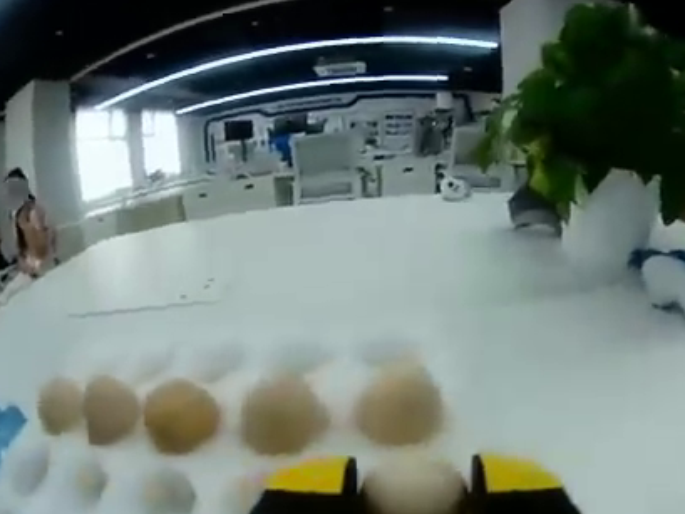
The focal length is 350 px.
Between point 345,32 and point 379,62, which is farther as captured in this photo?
point 379,62

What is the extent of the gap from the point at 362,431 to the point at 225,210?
2613 mm

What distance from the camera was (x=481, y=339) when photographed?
0.244 metres

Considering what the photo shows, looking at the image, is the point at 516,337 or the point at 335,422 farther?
the point at 516,337

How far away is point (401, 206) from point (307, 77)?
19.529 ft

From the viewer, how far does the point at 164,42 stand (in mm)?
3361

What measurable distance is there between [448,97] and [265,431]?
672.9 cm

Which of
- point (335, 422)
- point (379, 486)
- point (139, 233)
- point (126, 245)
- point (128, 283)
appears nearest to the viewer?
point (379, 486)

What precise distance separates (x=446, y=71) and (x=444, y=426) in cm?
656.9

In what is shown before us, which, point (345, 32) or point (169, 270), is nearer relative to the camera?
point (169, 270)

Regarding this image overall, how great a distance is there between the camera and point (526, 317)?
0.262 metres

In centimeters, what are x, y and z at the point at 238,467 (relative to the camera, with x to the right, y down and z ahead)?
(-4.7, 8.4, 12.2)

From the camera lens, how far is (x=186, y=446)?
13.3 centimetres

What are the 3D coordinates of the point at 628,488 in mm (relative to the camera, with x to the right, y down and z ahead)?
(126, 105, 93)

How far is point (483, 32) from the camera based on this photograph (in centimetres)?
388.3

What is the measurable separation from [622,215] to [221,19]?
433.8cm

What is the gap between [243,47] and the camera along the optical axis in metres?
4.171

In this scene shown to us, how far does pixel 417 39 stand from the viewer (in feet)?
13.749

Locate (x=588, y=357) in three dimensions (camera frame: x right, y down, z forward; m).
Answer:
(0.171, 0.069, 0.195)

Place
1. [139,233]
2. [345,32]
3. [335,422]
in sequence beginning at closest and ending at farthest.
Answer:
[335,422], [139,233], [345,32]

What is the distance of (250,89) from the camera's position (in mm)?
5792

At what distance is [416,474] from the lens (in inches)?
3.50

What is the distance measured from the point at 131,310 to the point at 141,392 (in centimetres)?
26.3
